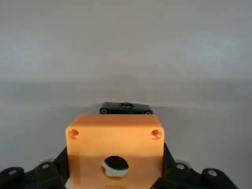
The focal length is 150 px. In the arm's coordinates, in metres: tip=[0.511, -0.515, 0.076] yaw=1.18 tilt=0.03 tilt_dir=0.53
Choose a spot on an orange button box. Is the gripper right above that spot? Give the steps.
Orange button box: pixel (115, 146)
Where the gripper would land: (118, 146)
Offset right in the image ~ -0.001 m
Offset up in the image ~ 0.018 m
Image right, in the arm's axes = (cos(yaw), sin(yaw)) = (cos(1.18), sin(1.18)) = (0.381, 0.925)
Image up, in the arm's axes = (-sin(yaw), cos(yaw)) = (-0.925, 0.381)
Move = offset right * image right + offset up * image up = -0.001 * (0.381, 0.925) + 0.018 * (-0.925, 0.381) = (-0.017, 0.006) m
Target = tip + move = (0.511, -0.515) + (-0.017, 0.006) = (0.494, -0.509) m
Length of the move = sqrt((-0.017)**2 + 0.006**2) = 0.018 m
Lined up (within 0.02 m)? 0.018 < 0.02, so yes
